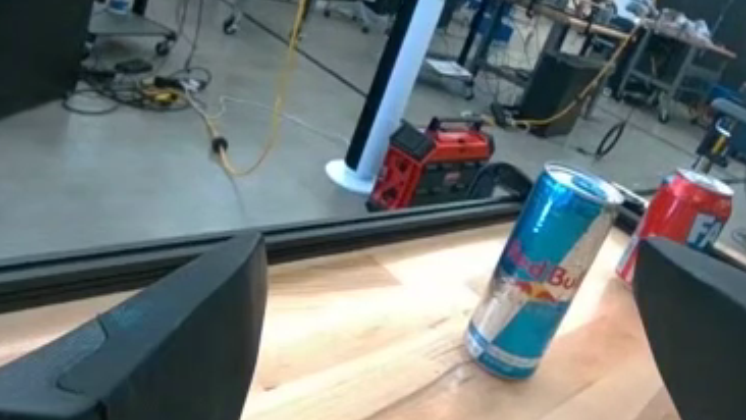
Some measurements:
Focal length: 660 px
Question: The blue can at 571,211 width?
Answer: 4.9 cm.

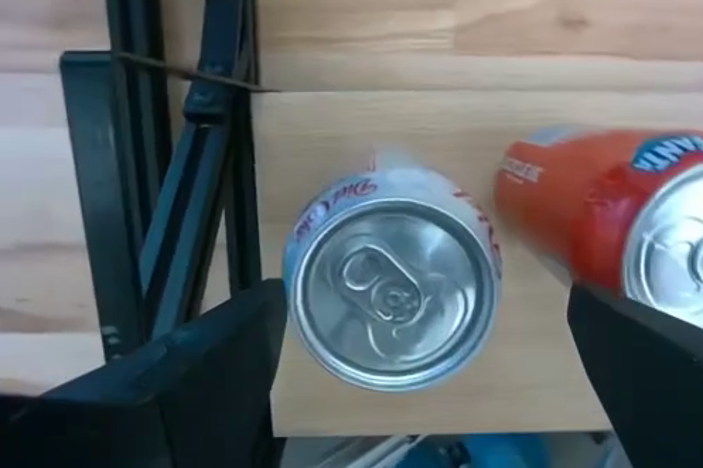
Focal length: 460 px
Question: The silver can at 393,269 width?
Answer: 5.9 cm.

